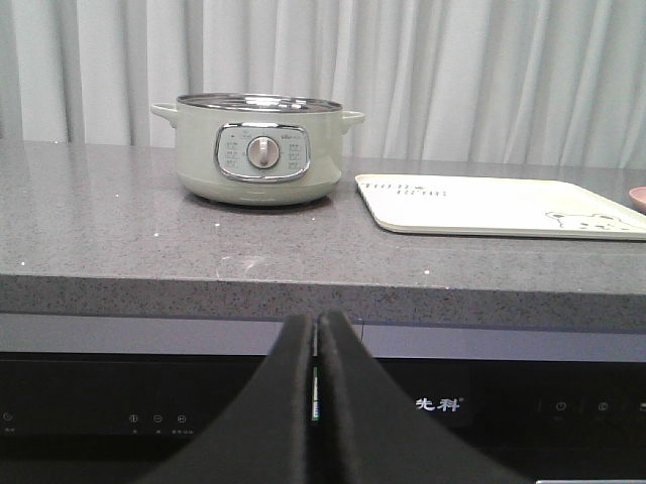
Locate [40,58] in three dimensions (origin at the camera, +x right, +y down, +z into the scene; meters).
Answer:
(-0.543, -0.328, 1.016)

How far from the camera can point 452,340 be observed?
512 mm

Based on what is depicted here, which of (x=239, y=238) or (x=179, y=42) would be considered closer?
(x=239, y=238)

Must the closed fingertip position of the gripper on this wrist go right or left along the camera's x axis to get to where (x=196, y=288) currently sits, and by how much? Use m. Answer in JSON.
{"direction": "left", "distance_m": 0.108}

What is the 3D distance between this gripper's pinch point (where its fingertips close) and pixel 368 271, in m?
0.390

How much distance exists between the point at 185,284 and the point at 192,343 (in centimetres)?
6.8

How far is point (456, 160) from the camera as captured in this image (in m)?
1.097

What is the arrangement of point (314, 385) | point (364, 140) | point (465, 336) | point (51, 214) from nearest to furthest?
point (314, 385), point (465, 336), point (51, 214), point (364, 140)

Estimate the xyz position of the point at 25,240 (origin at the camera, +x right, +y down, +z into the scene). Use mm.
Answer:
(-304, 20, 538)

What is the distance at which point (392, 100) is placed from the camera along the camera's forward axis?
105.5cm

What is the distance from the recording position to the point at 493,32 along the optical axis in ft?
3.367

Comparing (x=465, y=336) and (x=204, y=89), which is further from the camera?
(x=204, y=89)

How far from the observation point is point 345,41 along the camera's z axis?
100.4 centimetres

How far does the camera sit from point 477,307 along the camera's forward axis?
19.15 inches

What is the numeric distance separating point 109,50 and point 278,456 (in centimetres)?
109.5

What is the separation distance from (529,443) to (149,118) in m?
0.891

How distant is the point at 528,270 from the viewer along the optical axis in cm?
52.8

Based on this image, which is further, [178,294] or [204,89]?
[204,89]

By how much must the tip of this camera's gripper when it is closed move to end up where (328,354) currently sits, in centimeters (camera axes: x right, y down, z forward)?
(0.3, -0.4, -2.3)

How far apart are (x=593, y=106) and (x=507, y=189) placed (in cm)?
43.0

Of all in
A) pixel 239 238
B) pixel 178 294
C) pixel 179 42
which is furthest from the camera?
pixel 179 42

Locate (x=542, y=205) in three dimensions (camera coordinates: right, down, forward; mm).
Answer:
(346, -25, 757)

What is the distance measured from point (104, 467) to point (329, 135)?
0.471 metres

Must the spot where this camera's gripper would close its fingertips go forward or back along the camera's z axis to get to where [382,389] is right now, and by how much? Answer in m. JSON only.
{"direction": "back", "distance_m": 0.037}

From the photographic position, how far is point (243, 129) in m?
0.617

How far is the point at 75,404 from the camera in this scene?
1.689 ft

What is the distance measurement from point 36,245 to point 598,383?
1.995 feet
